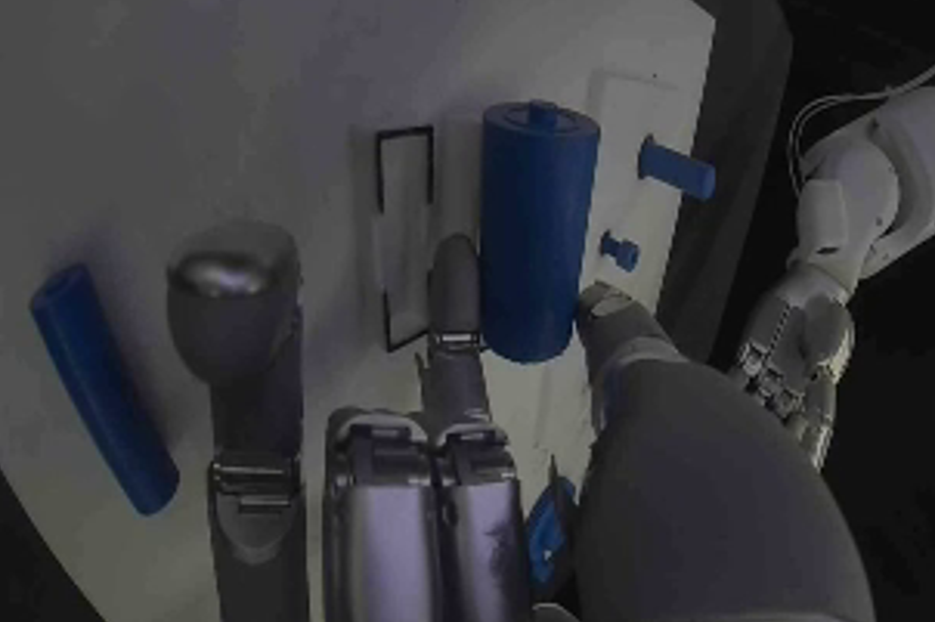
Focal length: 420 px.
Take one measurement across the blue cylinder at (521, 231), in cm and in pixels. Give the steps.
True span ≈ 3.1 cm
Opposite edges: (481, 230), (583, 233)
Apparent span = √((583 - 481)² + (233 - 230)²) = 102 px
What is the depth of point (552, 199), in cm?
11.5
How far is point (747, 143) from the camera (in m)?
0.429
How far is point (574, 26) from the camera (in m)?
0.151
